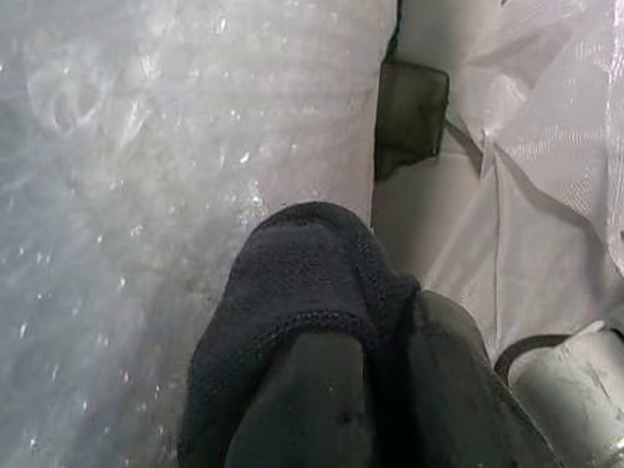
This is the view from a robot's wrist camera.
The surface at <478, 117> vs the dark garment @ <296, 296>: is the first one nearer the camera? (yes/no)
no
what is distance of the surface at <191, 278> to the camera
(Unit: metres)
0.127 m
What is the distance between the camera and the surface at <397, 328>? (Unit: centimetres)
8.5 cm
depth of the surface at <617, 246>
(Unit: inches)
13.3 in
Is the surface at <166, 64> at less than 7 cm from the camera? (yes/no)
no
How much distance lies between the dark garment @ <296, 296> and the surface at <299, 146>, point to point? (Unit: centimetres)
9.6 cm
